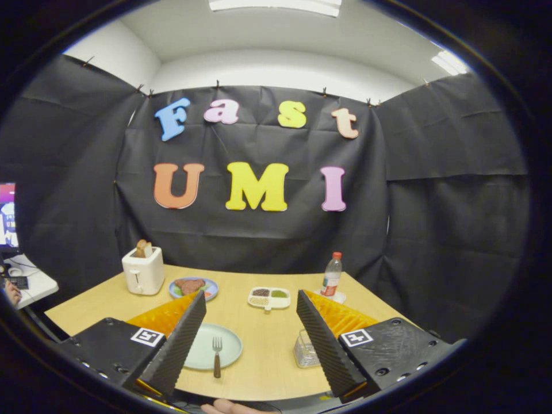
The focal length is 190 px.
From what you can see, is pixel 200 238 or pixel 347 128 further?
pixel 347 128

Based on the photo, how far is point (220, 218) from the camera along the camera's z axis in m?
1.000

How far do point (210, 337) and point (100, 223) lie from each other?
0.953 m

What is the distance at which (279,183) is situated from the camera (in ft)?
3.494

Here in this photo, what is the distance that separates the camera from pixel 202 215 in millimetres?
980

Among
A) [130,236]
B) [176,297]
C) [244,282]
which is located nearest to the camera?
[176,297]

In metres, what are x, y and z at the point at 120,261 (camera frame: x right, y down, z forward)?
(-0.969, 0.392, 0.805)

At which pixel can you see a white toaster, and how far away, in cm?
[143,271], 45.8 cm

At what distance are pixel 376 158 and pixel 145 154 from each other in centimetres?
148.4

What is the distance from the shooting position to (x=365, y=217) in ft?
3.481

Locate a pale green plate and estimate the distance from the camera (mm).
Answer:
(227, 340), 338 mm

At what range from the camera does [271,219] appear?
3.437 feet

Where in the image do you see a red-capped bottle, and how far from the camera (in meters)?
[332, 276], 0.592 meters

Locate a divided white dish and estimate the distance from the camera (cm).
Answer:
(269, 297), 62.1 cm

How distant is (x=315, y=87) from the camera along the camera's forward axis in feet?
3.683

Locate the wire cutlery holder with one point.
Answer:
[305,349]

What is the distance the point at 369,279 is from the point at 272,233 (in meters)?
0.753

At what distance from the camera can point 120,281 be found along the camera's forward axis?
500 mm

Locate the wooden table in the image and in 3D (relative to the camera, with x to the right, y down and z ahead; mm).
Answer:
(259, 322), at (-43, 411, 468)

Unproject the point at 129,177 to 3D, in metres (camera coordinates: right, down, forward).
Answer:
(-0.886, -0.218, 0.853)

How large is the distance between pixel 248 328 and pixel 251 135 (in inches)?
43.25

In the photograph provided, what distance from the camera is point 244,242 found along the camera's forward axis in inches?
39.88

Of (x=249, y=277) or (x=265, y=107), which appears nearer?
(x=249, y=277)
